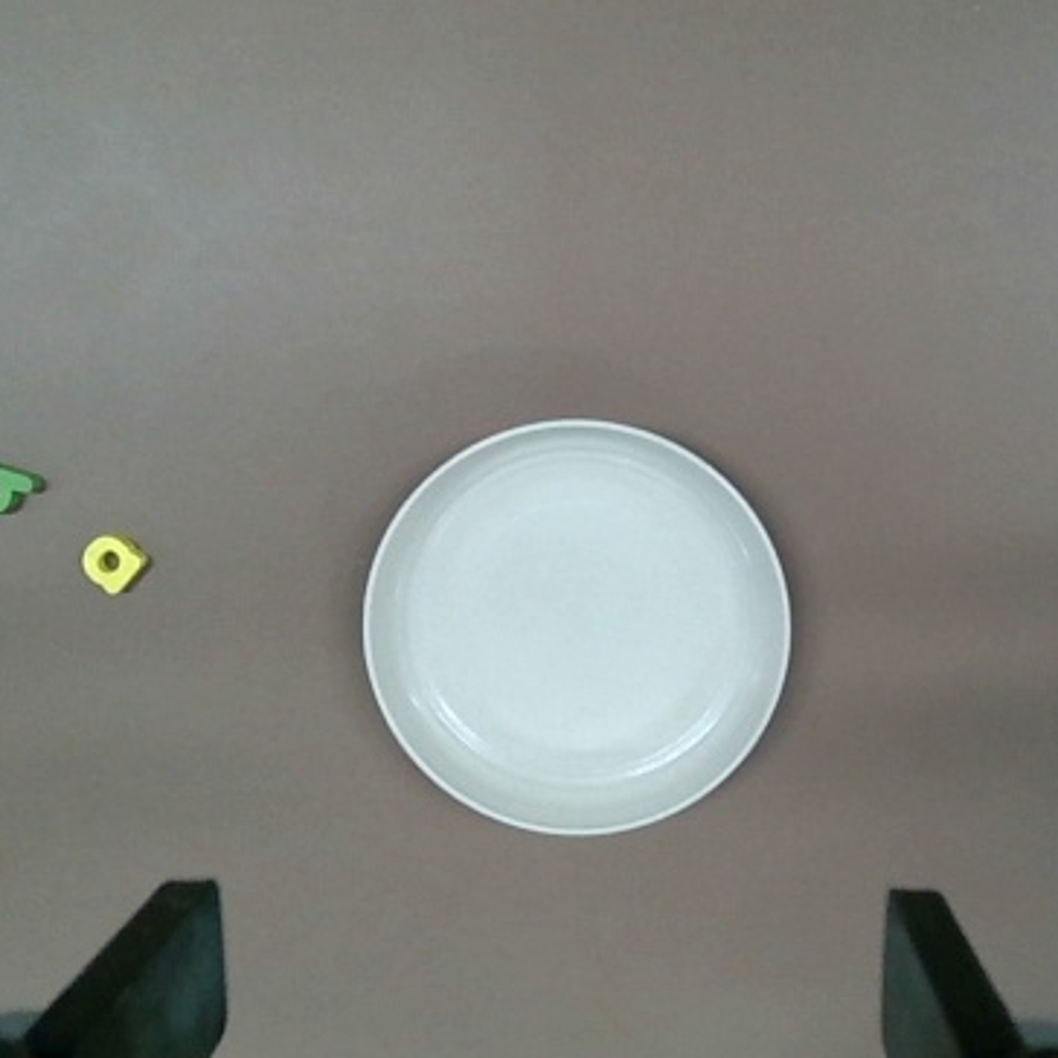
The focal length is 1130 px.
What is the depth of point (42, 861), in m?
0.573
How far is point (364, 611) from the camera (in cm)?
51.9
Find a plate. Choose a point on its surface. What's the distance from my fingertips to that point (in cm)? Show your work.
Where the fingertips would meet: at (563, 914), depth ≈ 16.4 cm
Plate: at (576, 594), depth ≈ 54.0 cm
Ahead = object depth - fingertip depth = 54.0 - 16.4 = 37.6 cm
Right of the fingertips ≈ -1.8 cm
Down from the fingertips ≈ -1.7 cm
Straight-line distance = sqrt(ahead^2 + right^2 + down^2) = sqrt(37.6^2 + (-1.8)^2 + (-1.7)^2) = 37.7 cm
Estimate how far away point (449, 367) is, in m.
0.529
